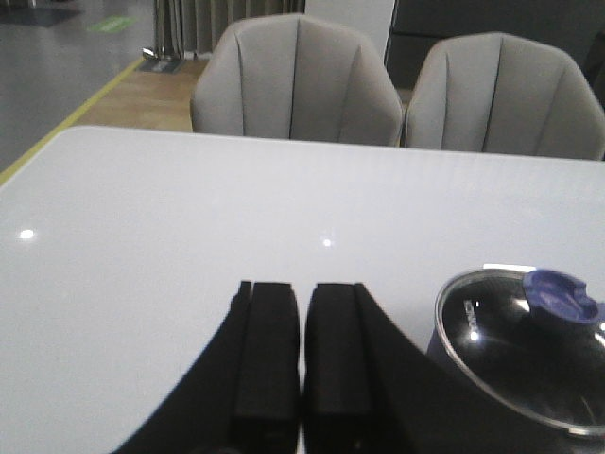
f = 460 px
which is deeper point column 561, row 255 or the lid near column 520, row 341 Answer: My answer is point column 561, row 255.
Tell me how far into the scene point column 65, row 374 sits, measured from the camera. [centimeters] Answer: About 42 centimeters.
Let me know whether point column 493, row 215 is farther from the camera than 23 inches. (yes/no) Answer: Yes
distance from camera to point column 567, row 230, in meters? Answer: The depth is 0.71 meters.
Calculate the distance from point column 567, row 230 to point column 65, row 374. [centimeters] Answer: About 69 centimeters, straight-line.
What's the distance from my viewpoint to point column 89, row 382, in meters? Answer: Depth: 0.42 meters.
